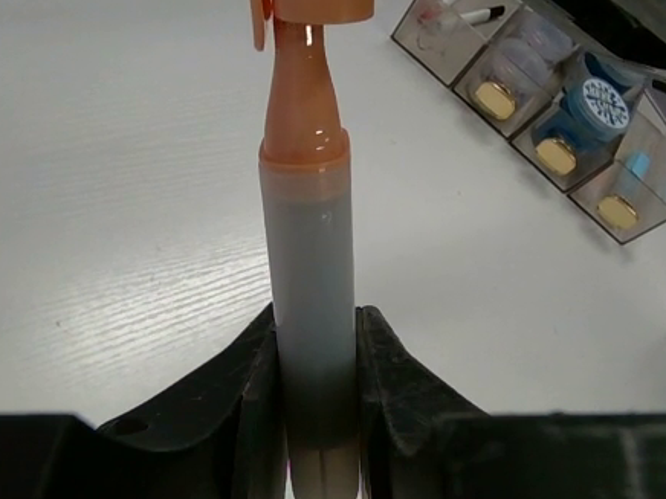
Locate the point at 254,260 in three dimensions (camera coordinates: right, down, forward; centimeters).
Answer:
(-5.5, 0.8, 41.8)

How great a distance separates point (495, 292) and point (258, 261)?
0.206m

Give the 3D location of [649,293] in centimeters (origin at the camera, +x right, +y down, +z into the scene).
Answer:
(31.5, 4.4, 58.2)

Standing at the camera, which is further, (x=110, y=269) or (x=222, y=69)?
(x=222, y=69)

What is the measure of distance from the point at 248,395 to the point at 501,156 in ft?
1.749

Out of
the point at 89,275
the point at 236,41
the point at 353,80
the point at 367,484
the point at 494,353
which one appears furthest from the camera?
the point at 353,80

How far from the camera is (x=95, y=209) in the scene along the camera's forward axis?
0.386m

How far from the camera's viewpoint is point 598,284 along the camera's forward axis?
556mm

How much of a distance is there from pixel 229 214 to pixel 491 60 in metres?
0.297

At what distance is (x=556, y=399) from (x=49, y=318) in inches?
14.78

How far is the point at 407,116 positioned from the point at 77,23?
28.1 cm

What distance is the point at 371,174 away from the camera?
49.8cm

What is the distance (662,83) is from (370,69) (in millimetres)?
469

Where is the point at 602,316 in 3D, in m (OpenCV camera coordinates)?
(0.247, 0.062, 0.539)

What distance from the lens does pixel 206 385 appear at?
9.3 cm

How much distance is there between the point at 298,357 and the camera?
0.350 ft

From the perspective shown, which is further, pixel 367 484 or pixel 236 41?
pixel 236 41

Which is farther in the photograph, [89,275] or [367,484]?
[89,275]

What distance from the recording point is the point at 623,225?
56.8 cm

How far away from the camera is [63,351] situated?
13.45 inches

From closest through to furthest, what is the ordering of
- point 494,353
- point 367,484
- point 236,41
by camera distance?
point 367,484 → point 494,353 → point 236,41

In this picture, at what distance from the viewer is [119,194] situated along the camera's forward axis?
1.306ft

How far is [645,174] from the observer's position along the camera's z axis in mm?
663
